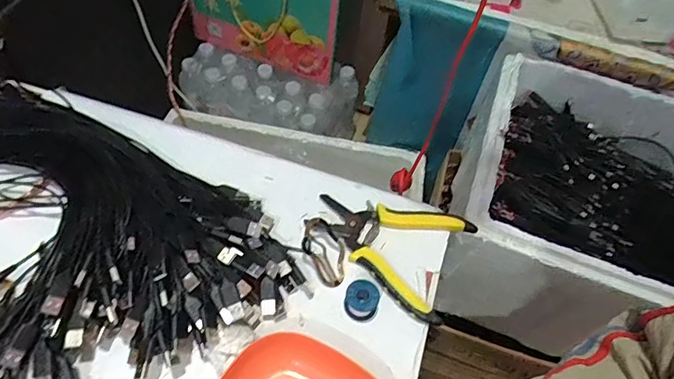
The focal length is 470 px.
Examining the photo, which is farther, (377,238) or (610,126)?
(610,126)

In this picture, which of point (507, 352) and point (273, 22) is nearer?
point (507, 352)

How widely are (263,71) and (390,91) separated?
1.075 feet

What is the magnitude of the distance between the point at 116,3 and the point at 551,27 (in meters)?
0.661

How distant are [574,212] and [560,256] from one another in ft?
0.300

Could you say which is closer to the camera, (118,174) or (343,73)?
(118,174)

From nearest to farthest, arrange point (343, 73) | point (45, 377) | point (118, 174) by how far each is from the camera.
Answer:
point (45, 377) → point (118, 174) → point (343, 73)

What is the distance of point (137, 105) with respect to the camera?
84.6 cm

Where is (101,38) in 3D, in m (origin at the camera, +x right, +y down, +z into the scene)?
(-0.375, -0.241, 0.753)

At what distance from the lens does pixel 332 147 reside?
0.911 meters

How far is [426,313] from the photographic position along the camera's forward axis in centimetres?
42.7

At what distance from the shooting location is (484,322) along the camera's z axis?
0.669m

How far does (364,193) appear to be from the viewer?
1.676 feet

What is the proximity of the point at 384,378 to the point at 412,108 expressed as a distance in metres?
0.526

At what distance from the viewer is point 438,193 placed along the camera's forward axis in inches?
32.67

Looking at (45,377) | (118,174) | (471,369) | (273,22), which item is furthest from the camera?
(273,22)

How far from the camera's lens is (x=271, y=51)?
970 millimetres

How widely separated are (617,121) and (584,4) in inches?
7.10

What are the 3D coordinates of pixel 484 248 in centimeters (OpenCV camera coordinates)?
(16.4, 6.6, 52.7)

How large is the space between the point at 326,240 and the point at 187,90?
0.695m

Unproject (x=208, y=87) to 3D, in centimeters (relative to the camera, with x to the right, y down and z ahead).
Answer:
(-27.3, -21.8, 101.0)

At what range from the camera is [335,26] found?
0.883 meters

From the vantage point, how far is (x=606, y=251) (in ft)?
1.841
